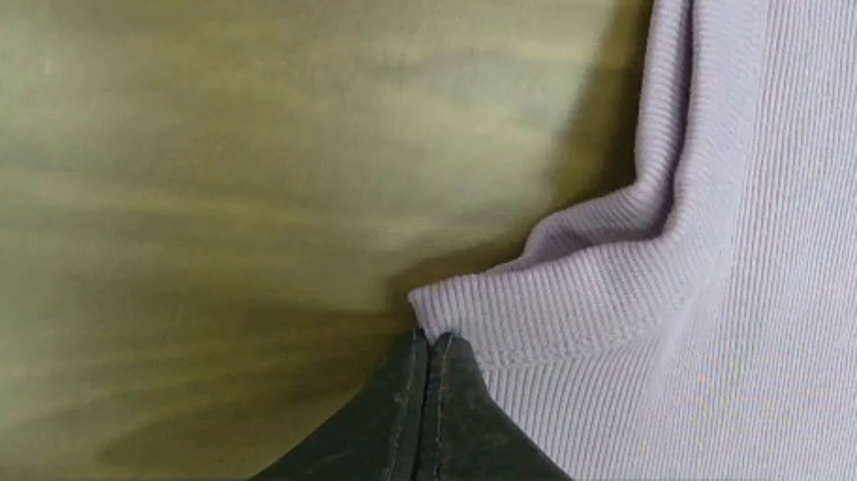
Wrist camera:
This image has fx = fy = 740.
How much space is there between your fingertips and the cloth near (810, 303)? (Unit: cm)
approx. 10.1 cm
